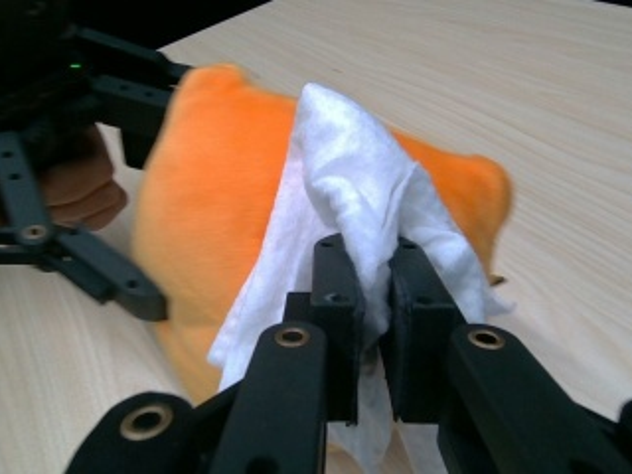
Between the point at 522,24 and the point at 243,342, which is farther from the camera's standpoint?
the point at 522,24

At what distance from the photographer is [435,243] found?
107 mm

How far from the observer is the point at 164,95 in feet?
0.61

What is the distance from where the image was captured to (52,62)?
0.18 m

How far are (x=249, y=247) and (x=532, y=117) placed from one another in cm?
28.6

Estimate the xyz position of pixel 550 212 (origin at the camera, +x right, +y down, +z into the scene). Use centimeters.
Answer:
(13.9, -1.5, 25.2)

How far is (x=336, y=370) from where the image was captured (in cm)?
7.5

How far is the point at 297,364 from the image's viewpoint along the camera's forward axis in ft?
0.20

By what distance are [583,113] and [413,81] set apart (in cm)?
13.6

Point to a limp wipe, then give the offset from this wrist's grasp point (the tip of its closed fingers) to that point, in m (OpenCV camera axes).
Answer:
(348, 186), offset (-0.003, -0.018, -0.011)

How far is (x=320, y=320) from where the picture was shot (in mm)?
74

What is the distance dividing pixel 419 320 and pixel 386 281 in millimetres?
17

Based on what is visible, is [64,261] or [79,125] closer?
[64,261]

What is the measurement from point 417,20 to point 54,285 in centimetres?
42.5

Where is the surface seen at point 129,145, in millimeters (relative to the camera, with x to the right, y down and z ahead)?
(-88, -43, 202)

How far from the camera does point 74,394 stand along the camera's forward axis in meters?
0.22

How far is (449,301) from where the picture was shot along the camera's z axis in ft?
0.24
